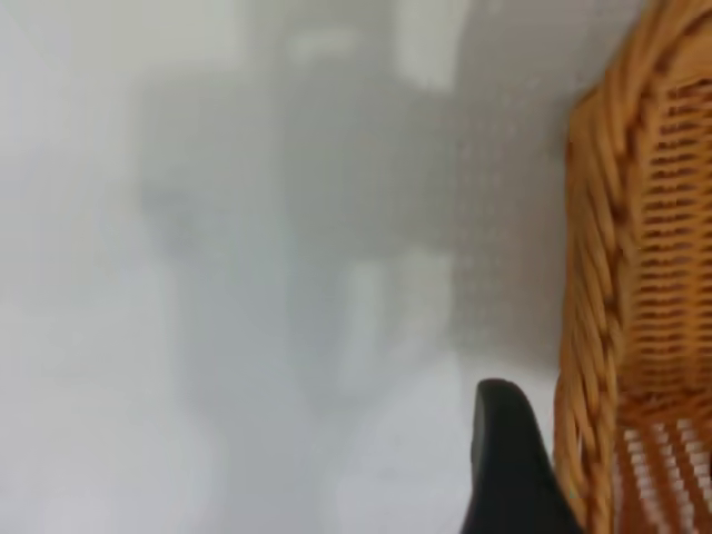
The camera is 25 cm above the tabletop.
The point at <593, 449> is 9 cm above the tabletop.
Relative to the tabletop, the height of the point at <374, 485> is 0 cm.
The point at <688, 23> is 10 cm above the tabletop.
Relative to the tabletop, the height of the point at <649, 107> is 10 cm.
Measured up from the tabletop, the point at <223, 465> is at 0 cm.
